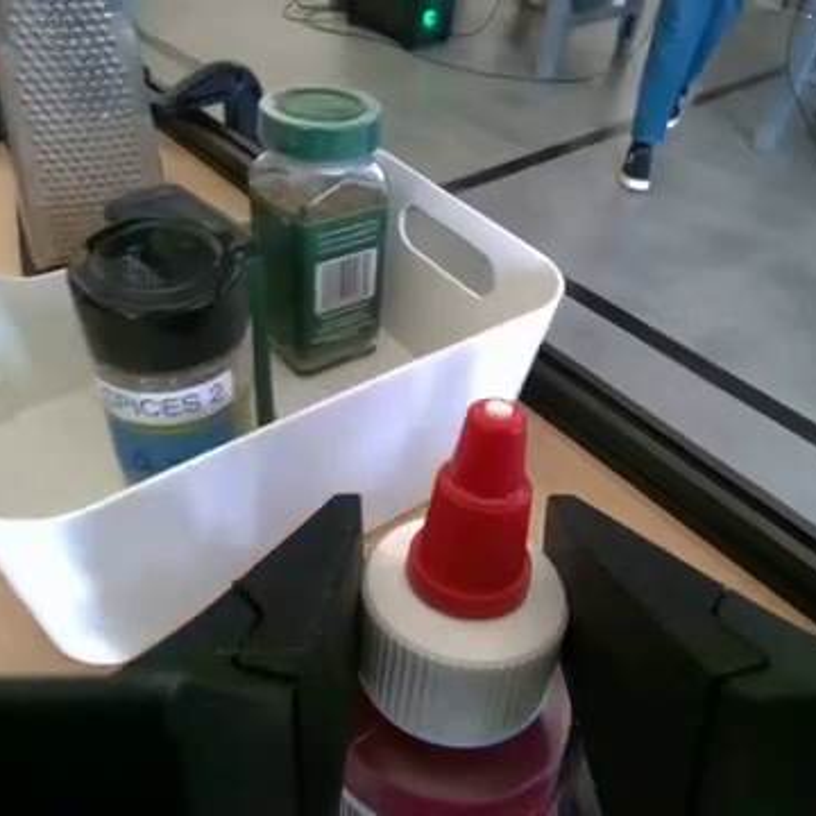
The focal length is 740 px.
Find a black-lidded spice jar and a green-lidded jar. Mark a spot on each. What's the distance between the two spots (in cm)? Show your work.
Black-lidded spice jar: at (159, 318), depth: about 17.6 cm
Green-lidded jar: at (320, 223), depth: about 27.2 cm
Gap across the image: about 5.5 cm
Depth gap = 27.2 - 17.6 = 9.6 cm
Straight-line distance = sqrt(gap across the image^2 + depth gap^2) = sqrt(5.5^2 + 9.6^2) = 11.1 cm
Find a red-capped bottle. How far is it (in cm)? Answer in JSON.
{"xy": [461, 595], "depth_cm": 8.7}
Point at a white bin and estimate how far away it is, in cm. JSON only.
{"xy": [123, 533], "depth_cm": 17.6}
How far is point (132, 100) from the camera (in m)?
0.32
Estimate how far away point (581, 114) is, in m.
2.85
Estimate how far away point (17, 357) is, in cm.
27.7
